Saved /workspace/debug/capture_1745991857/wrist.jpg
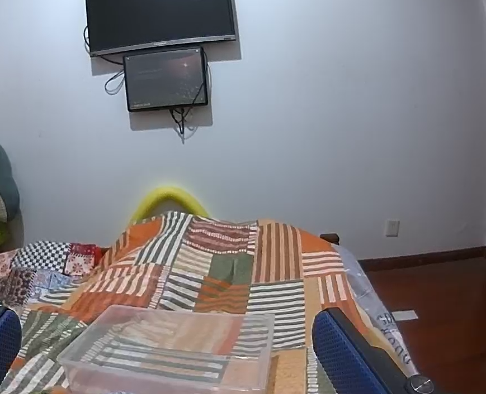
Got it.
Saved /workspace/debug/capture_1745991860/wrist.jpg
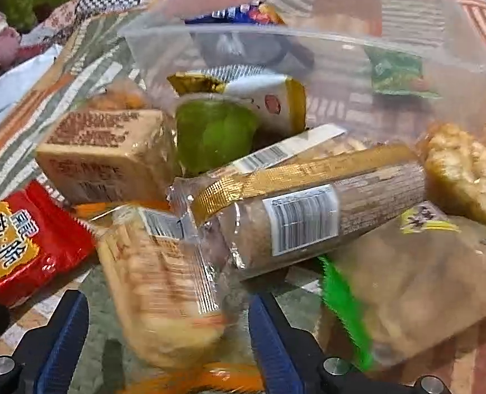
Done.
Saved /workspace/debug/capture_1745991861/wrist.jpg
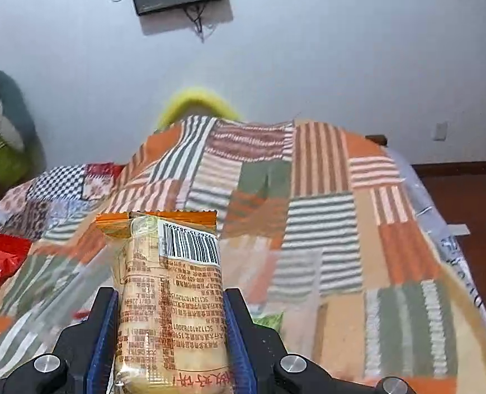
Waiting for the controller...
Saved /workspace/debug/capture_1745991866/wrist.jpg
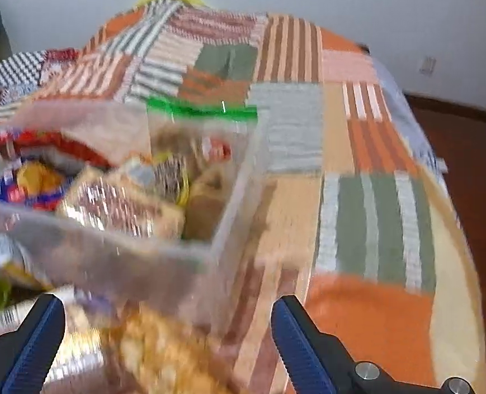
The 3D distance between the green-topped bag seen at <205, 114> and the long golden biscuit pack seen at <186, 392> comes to 16 cm.
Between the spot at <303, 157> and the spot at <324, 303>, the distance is 19 cm.
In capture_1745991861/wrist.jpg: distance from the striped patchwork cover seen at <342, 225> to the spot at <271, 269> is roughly 16 cm
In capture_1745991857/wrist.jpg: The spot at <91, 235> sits 180 cm from the camera.
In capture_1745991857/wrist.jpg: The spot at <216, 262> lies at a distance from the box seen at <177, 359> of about 39 cm.
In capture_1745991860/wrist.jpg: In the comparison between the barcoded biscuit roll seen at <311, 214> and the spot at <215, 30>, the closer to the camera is the barcoded biscuit roll seen at <311, 214>.
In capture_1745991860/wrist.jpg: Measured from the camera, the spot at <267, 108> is 20 cm away.
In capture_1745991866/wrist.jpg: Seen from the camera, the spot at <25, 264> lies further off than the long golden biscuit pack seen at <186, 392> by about 6 cm.
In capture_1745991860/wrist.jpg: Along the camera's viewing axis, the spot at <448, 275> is 9 cm out.
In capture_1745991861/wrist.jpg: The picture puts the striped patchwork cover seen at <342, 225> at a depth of 56 cm.
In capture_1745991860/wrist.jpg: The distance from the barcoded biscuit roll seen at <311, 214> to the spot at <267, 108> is 9 cm.
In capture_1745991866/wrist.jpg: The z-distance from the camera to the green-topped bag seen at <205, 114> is 22 cm.
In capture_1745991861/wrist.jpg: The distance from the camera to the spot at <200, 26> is 142 cm.
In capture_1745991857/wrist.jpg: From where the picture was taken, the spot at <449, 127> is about 178 cm away.
